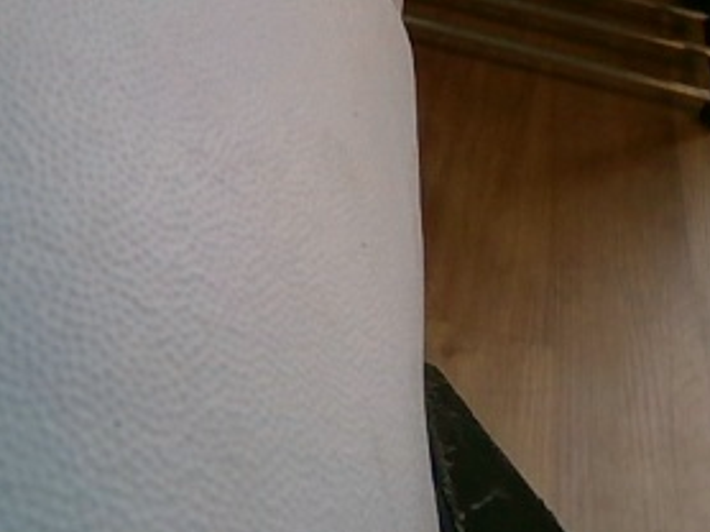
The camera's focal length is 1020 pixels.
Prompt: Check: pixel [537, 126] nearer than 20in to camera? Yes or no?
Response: no

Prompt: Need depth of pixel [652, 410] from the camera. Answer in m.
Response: 0.679m

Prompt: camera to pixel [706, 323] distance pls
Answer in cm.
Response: 73.3cm

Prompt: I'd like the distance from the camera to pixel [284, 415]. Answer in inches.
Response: 2.5in

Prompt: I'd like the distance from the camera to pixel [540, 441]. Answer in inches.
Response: 25.4in

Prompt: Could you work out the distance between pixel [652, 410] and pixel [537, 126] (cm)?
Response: 25.5cm

